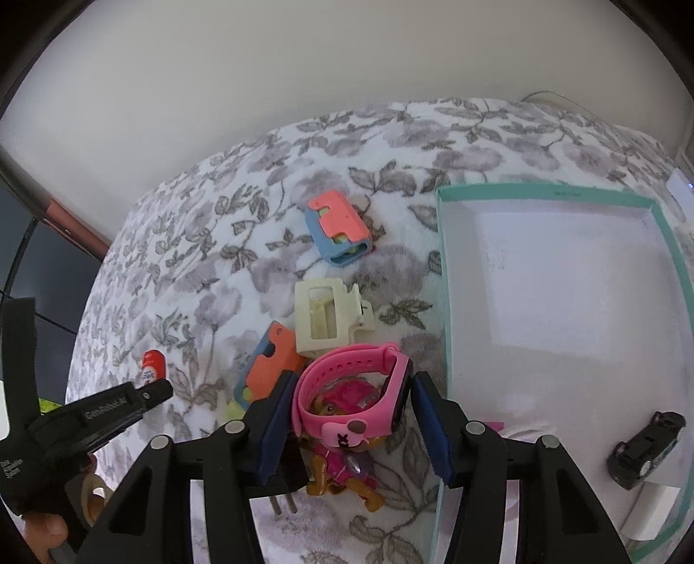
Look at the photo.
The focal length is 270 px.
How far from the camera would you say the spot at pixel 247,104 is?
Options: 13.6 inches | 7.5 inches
13.6 inches
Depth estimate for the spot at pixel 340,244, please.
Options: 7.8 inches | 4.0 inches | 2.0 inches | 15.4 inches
7.8 inches
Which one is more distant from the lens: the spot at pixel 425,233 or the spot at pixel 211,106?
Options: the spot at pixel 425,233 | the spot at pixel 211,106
the spot at pixel 211,106
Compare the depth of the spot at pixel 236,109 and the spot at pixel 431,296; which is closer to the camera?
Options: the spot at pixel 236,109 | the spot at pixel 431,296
the spot at pixel 431,296
